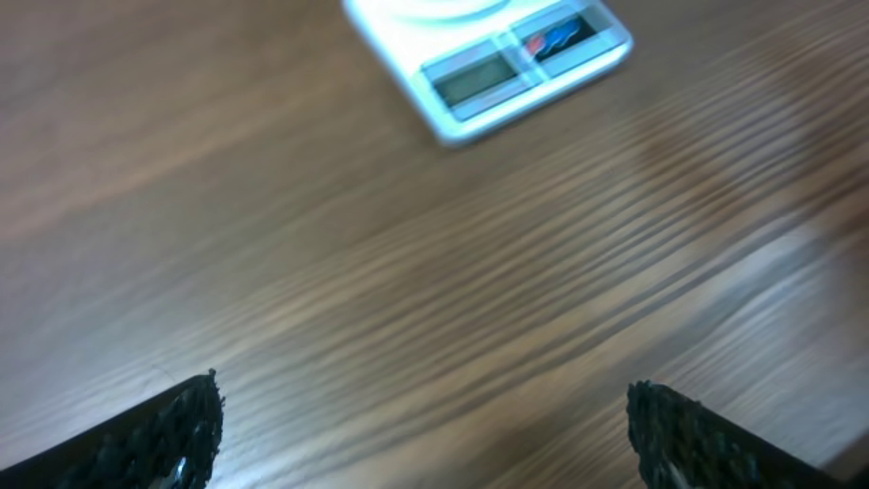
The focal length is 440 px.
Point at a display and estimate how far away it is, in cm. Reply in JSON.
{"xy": [486, 74], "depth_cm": 29.8}
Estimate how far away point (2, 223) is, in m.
0.286
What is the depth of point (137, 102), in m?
0.327
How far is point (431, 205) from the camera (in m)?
0.279
